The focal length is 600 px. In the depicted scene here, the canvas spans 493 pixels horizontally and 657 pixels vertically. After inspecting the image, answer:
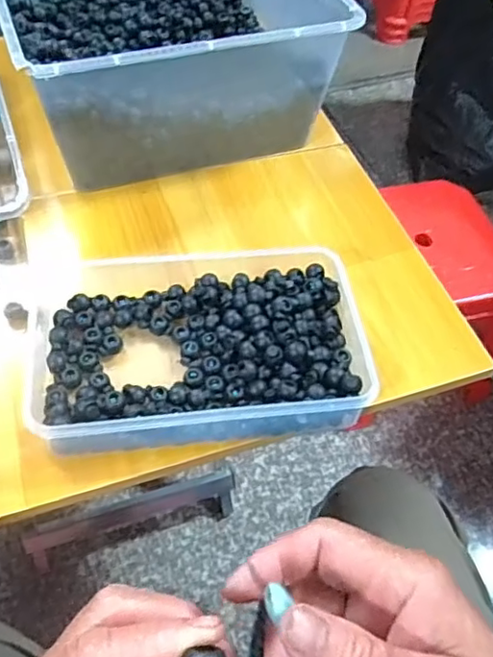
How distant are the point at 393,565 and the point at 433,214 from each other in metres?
0.796

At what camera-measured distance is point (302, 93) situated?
0.569m

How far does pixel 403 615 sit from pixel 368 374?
22.1 cm

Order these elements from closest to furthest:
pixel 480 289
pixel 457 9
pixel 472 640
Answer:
1. pixel 472 640
2. pixel 480 289
3. pixel 457 9

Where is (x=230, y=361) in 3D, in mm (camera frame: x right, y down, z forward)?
(-12, 25, 455)

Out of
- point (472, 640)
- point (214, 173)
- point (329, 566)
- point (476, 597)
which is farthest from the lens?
point (214, 173)

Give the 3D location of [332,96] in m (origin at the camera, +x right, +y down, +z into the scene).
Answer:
(0.233, -0.633, 1.628)

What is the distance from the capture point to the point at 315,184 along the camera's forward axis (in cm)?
59.9

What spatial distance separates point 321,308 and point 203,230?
5.84 inches

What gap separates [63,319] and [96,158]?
16.5 cm

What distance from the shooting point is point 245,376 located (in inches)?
17.49

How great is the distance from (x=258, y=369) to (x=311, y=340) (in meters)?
0.046

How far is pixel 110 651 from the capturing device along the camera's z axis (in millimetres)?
197

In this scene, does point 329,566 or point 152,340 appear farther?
point 152,340

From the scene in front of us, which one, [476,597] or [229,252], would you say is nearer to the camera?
[476,597]

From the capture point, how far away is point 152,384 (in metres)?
0.457

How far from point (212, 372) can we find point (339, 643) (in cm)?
26.4

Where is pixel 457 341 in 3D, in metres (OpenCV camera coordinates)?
(0.174, 0.010, 0.496)

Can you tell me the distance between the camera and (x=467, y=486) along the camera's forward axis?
95.4 centimetres

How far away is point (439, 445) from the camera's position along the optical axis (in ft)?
3.251

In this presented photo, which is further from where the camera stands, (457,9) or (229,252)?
(457,9)

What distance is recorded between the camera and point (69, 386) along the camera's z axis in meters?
0.441

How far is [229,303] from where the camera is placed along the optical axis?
0.476 m
